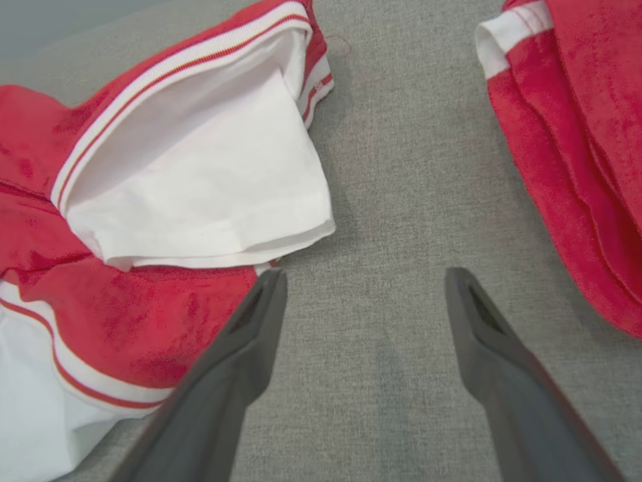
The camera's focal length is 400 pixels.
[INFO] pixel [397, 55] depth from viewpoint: 8.3 in
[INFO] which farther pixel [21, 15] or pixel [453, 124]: Pixel [21, 15]
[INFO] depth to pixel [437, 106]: 7.5 in
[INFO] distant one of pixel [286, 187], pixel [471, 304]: Pixel [286, 187]
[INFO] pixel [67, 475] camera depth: 7.6 in
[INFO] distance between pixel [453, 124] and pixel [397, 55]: 2.2 in
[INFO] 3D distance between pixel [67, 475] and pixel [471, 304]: 8.3 in
